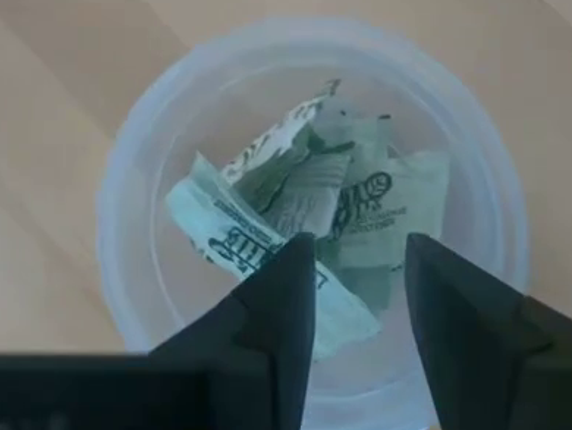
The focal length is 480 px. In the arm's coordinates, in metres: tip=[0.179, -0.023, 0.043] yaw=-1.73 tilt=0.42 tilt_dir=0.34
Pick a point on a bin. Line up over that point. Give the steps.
Bin: at (313, 203)
Going straight down, the gripper lands at: (364, 243)
Error right in the picture ≈ -0.013 m
Error up in the picture ≈ 0.010 m
Picture right, in the arm's axes = (cos(yaw), sin(yaw)) = (cos(-1.73), sin(-1.73)) = (-0.159, -0.987)
Picture up, in the arm's axes = (-sin(yaw), cos(yaw)) = (0.987, -0.159)
Move = error right × picture right + error up × picture up = -0.013 × (-0.159, -0.987) + 0.010 × (0.987, -0.159) = (0.012, 0.011) m
Target = tip + move = (0.179, -0.023) + (0.012, 0.011) = (0.191, -0.012) m
Distance to move = √(0.012² + 0.011²) = 0.016 m
Already lined up (within 0.02 m)? 0.016 < 0.02, so yes
